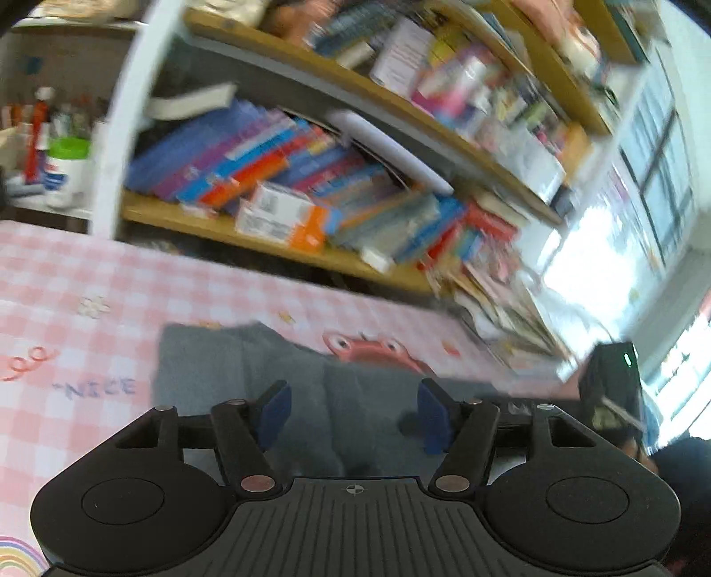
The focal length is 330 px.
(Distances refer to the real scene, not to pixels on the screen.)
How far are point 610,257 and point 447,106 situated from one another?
70.53 inches

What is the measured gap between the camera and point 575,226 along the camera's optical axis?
70.9 cm

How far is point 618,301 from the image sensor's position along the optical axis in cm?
194.6

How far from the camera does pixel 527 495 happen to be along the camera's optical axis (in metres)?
0.051

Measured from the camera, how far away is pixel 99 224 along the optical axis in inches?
13.59

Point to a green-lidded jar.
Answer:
(64,171)

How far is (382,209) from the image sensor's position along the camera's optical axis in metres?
0.591

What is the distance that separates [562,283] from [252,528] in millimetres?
1878

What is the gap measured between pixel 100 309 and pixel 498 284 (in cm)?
78.4

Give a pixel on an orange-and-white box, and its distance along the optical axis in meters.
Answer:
(284, 219), 0.487 meters

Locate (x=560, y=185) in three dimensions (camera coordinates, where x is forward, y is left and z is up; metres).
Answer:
(0.629, -0.472, 0.278)

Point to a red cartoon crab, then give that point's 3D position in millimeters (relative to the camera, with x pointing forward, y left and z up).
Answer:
[368,349], at (450, -16, -60)

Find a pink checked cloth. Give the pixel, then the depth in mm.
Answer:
(80,284), 273 mm

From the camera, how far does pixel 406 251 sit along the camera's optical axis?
2.259 feet

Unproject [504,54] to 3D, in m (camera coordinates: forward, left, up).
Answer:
(0.449, -0.281, 0.478)

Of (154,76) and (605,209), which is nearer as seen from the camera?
(154,76)

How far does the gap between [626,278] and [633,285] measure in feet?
0.820

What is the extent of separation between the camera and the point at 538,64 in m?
0.474

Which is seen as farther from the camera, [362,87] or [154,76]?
[362,87]

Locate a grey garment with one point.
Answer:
(249, 373)

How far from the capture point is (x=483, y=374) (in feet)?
1.780
